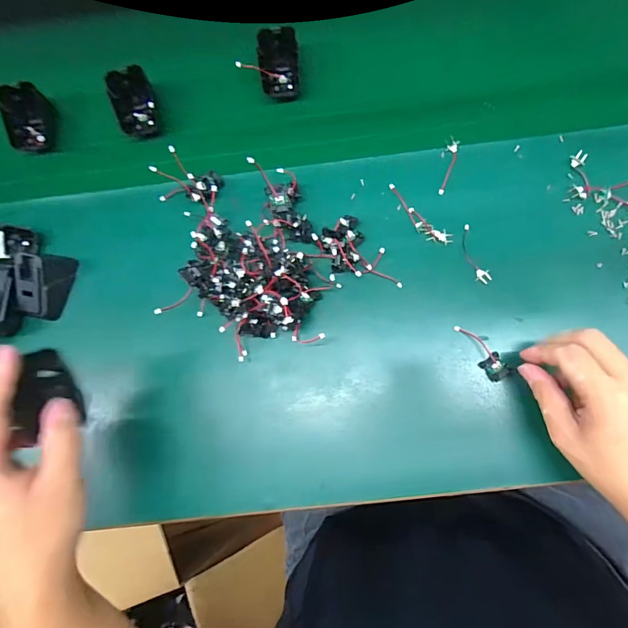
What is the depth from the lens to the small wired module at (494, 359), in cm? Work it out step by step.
Opposite edges: (453, 329), (520, 358)
True size across the line of sight ~ 7.1 cm
Apparent size = sqrt((520 - 453)**2 + (358 - 329)**2) = 73 px
Focal length ~ 410 px
Depth = focal length * true size / apparent size = 410 * 7.1 / 73 = 39.9 cm
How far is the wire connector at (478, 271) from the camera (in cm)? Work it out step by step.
Opposite edges: (463, 225), (488, 283)
True size across the line of sight ~ 6.4 cm
Apparent size = sqrt((488 - 463)**2 + (283 - 225)**2) = 63 px
Depth = focal length * true size / apparent size = 410 * 6.4 / 63 = 41.7 cm
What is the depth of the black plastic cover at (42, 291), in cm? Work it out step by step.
Opposite edges: (46, 254), (46, 320)
True size across the line of sight ~ 6.9 cm
Apparent size = 320 - 254 = 66 px
Depth = focal length * true size / apparent size = 410 * 6.9 / 66 = 42.9 cm
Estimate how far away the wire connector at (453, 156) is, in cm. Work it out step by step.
Opposite edges: (450, 138), (444, 192)
True size across the line of sight ~ 5.7 cm
Apparent size = sqrt((450 - 444)**2 + (192 - 138)**2) = 54 px
Depth = focal length * true size / apparent size = 410 * 5.7 / 54 = 43.3 cm
